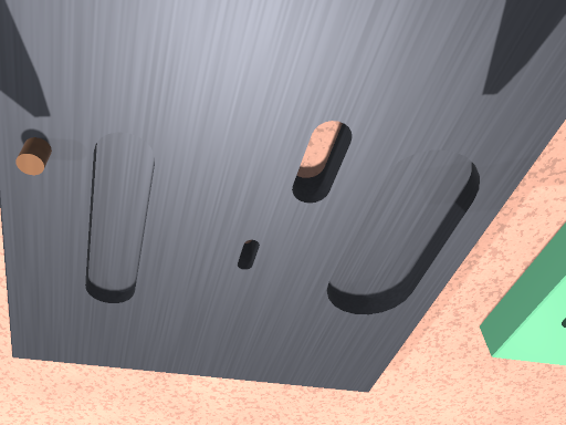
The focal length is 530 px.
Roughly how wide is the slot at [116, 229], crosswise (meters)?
0.014 m
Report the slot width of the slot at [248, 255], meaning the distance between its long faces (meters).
0.004 m
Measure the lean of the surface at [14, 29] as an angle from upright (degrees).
90°
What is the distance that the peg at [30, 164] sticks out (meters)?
0.006 m
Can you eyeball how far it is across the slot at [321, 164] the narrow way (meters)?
0.009 m
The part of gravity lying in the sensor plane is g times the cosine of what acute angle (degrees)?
48°
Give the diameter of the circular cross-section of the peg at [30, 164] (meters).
0.006 m
